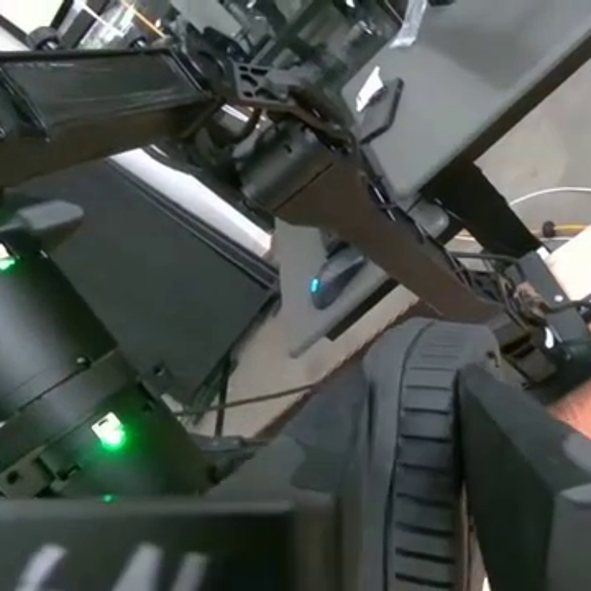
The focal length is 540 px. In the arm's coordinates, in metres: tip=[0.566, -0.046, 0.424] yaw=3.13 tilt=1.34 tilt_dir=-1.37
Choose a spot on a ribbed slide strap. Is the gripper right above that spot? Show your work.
Ribbed slide strap: pixel (422, 429)
Where the gripper would land: (418, 385)
Gap right in the picture: about 0.002 m
Gap up in the picture: about -0.014 m
Picture right, in the arm's axes = (cos(yaw), sin(yaw)) = (cos(3.13), sin(3.13)) = (-1.000, 0.012)
Picture up, in the arm's axes = (-sin(yaw), cos(yaw)) = (-0.012, -1.000)
Move = gap right * picture right + gap up * picture up = 0.002 * (-1.000, 0.012) + (-0.014) * (-0.012, -1.000) = (-0.002, 0.014) m
Goal = tip + move = (0.566, -0.046) + (-0.002, 0.014) = (0.564, -0.032) m
Length of the move = sqrt((-0.002)^2 + 0.014^2) = 0.014 m
Lined up (within 0.02 m)? 0.014 < 0.02, so yes
